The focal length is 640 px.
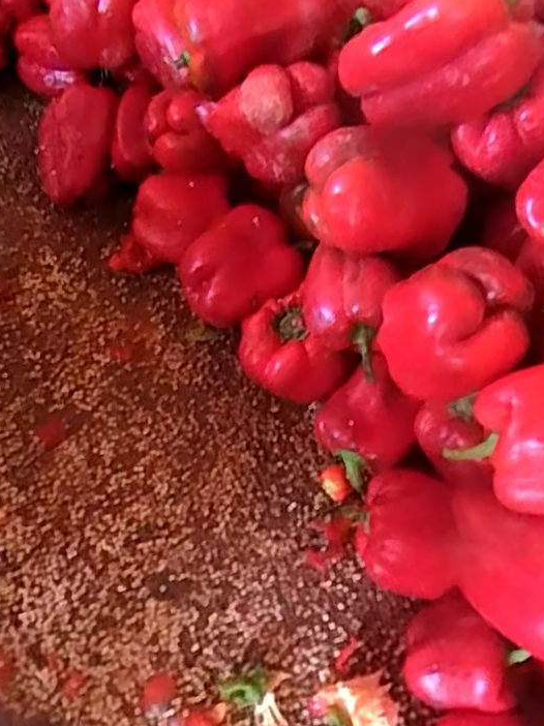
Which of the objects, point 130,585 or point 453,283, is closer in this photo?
point 453,283

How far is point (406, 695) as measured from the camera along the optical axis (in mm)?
494

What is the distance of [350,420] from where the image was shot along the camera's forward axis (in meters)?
0.508

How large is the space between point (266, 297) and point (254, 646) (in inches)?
11.26

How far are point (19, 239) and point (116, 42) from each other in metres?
0.225

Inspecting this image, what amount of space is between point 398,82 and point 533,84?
0.329ft

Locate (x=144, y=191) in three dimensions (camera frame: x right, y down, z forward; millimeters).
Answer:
(-124, -166, 607)

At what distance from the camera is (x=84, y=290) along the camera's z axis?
0.631 m

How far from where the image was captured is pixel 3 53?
70.2 cm

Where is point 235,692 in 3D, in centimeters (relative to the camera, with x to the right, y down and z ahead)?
(-2.7, 24.1, 47.6)

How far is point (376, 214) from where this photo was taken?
45.6 cm

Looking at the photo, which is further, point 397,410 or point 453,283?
point 397,410

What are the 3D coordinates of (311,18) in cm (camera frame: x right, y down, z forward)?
(3.2, -28.1, 50.9)

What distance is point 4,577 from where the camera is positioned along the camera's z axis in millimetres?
502

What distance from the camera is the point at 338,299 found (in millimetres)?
487

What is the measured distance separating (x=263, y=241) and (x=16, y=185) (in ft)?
1.054

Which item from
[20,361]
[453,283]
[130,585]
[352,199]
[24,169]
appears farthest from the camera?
[24,169]

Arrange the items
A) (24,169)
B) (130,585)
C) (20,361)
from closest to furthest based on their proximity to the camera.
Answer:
(130,585), (20,361), (24,169)

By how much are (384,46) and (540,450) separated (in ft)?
0.946

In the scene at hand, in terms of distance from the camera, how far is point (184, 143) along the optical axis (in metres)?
0.588

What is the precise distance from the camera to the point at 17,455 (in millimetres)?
546

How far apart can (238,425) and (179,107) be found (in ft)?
0.946
